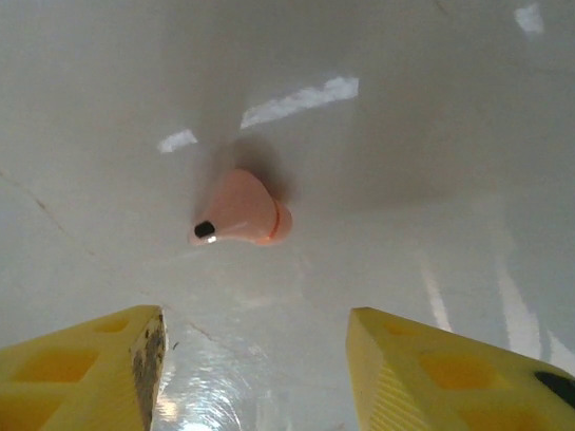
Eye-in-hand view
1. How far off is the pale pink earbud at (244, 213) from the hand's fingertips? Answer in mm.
26
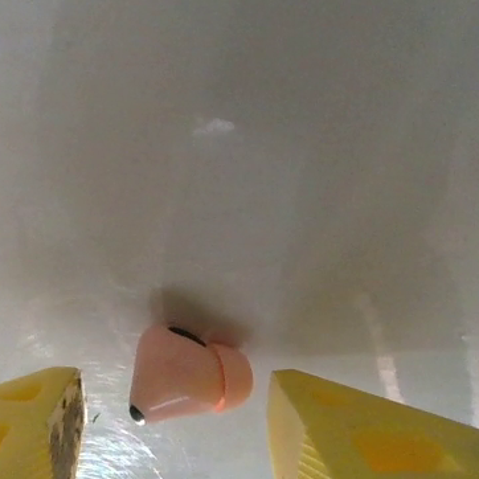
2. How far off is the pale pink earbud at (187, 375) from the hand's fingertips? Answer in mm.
8
